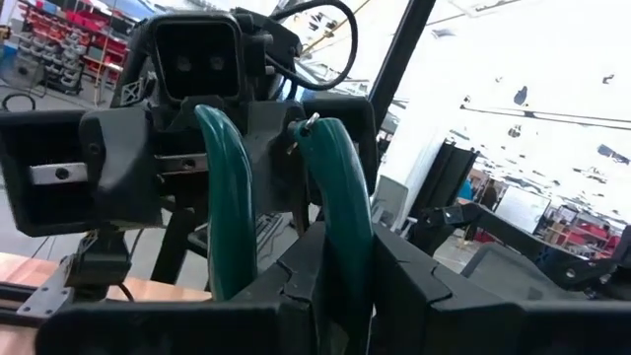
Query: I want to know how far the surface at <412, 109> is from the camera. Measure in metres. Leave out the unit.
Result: 3.851
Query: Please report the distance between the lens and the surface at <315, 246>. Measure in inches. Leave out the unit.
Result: 3.4
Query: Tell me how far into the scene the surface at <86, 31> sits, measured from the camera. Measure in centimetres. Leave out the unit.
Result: 446.9
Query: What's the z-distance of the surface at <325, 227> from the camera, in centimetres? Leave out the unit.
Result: 9.1
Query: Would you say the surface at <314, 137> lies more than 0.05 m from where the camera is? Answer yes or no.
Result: Yes.
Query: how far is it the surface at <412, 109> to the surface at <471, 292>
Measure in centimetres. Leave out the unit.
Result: 404.5
